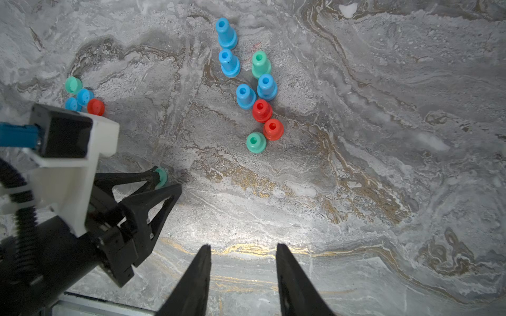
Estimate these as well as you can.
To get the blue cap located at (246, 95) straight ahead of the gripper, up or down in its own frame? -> up
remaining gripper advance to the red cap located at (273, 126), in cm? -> approx. 14.1 centimeters
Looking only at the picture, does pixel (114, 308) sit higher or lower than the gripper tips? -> lower
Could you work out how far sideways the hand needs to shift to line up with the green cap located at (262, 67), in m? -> 0.019 meters to the right
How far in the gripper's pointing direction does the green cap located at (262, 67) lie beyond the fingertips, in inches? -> approx. 6.8 inches
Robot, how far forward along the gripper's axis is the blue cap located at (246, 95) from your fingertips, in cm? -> approx. 15.5 centimeters
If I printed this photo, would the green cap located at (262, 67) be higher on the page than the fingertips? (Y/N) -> Y
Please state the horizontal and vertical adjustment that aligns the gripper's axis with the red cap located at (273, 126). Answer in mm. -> 31 millimeters to the right; 21 millimeters up
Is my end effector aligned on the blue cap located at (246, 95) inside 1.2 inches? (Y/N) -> N
